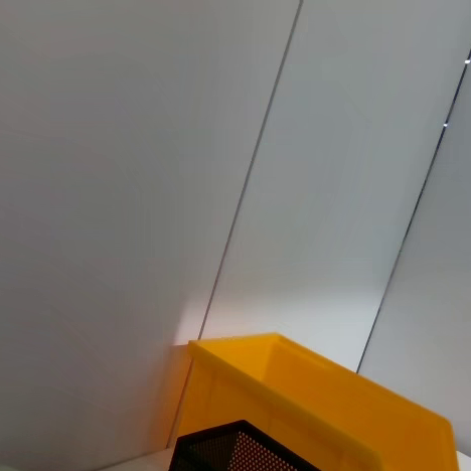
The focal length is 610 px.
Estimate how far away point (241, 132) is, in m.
0.515
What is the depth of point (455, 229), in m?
0.819
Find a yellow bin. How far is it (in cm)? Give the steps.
Pixel: (285, 405)
Edge pixels: (191, 373), (455, 456)
Apparent span = sqrt((455 - 191)**2 + (456 - 373)**2) = 277 px
Actual span ~ 22.4 cm
Depth = focal length * actual span / apparent span = 610 * 22.4 / 277 = 49.3 cm
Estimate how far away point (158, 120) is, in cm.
44.0
